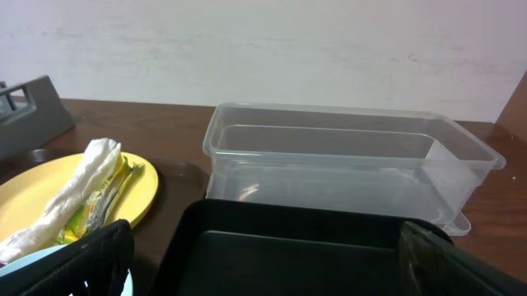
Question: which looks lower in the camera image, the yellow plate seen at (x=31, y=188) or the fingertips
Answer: the fingertips

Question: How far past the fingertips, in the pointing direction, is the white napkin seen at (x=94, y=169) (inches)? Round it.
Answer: approx. 9 inches

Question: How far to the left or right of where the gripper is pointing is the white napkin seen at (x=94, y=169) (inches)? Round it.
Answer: left: 8 inches

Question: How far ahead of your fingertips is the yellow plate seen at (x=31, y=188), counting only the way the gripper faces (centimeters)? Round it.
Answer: approx. 21 centimeters

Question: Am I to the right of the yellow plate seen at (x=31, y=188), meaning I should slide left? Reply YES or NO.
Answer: YES

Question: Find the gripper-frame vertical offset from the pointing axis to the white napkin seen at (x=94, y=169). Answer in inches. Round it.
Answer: down: 4 inches

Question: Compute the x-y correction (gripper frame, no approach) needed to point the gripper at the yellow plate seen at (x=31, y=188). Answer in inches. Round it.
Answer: left: 12 inches and down: 5 inches

